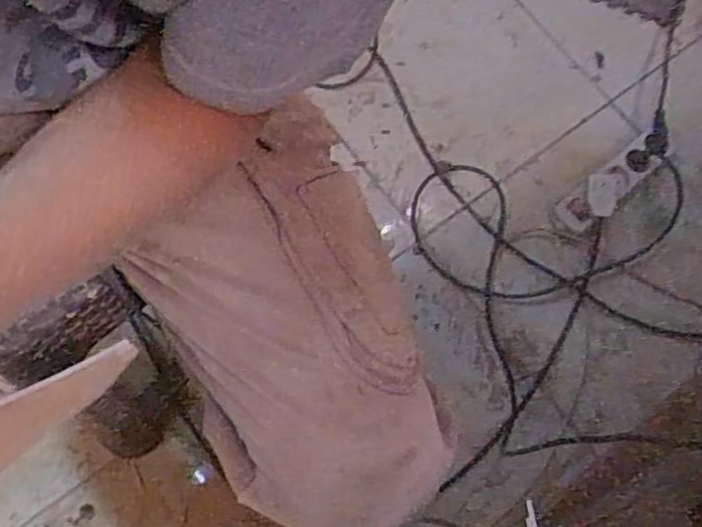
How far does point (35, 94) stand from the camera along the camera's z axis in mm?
390

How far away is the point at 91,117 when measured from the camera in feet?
1.142

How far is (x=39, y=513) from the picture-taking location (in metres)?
0.948

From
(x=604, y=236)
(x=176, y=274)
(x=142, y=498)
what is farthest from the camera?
(x=604, y=236)

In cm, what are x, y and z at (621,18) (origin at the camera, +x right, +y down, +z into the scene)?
(44.9, -40.7, 119.1)

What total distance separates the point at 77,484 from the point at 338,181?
26.53 inches

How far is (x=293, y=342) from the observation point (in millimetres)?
435

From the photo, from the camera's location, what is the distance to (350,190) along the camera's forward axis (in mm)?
516

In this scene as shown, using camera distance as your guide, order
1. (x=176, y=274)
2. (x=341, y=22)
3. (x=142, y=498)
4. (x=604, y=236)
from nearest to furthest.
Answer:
(x=341, y=22), (x=176, y=274), (x=142, y=498), (x=604, y=236)

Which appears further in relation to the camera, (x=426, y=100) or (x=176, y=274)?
(x=426, y=100)

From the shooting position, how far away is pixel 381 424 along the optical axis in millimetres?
427

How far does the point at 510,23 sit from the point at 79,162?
0.985 m

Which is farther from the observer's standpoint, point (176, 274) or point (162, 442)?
point (162, 442)

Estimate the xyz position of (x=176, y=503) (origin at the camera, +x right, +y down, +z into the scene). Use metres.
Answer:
(-0.231, 0.318, 0.950)

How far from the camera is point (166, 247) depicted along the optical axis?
48.4 cm

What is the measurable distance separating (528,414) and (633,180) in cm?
39.0

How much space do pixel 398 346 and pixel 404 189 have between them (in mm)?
666

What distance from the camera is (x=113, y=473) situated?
0.964m

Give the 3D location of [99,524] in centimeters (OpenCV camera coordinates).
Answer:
(-33.3, 34.5, 94.6)

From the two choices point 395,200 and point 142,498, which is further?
point 395,200

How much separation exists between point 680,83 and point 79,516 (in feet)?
3.611

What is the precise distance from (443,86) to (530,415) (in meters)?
0.531

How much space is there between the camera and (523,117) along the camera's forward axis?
1162 mm
